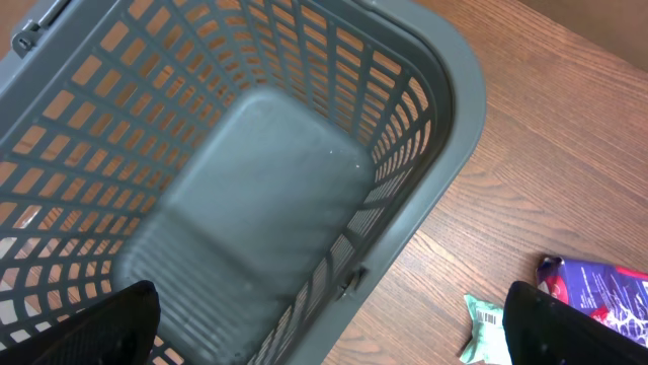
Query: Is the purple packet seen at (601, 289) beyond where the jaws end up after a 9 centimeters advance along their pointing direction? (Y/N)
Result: Y
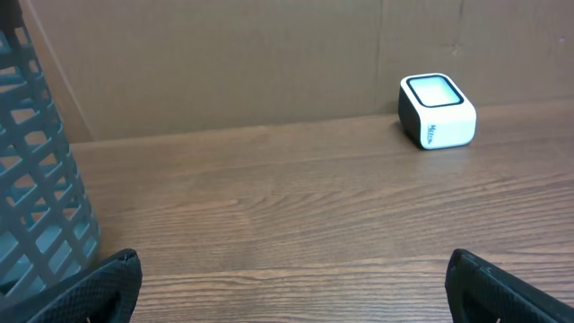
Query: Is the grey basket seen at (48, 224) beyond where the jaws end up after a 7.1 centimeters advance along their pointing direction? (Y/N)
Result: Y
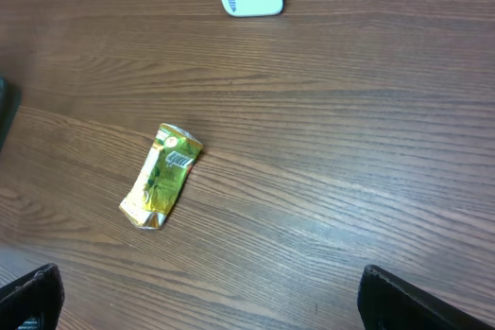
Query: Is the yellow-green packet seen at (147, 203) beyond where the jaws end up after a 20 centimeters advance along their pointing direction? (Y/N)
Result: Y
